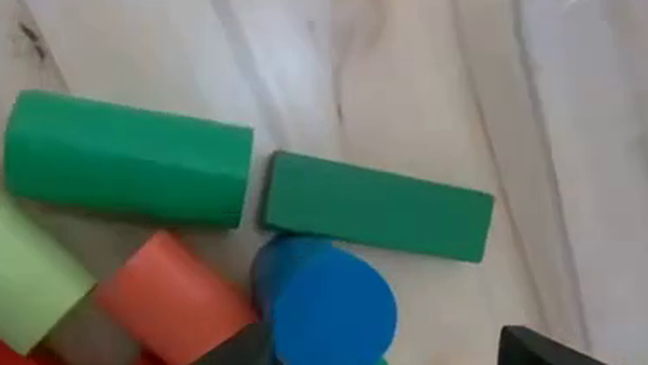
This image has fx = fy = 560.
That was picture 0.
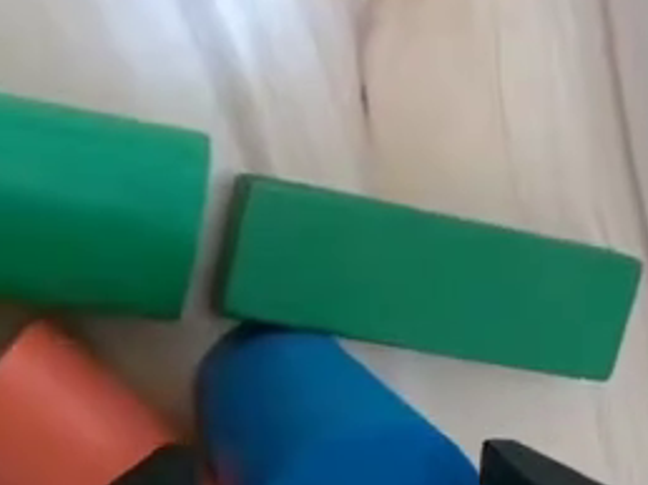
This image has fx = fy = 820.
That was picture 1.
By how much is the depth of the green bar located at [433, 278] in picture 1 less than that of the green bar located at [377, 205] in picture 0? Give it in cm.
4 centimetres
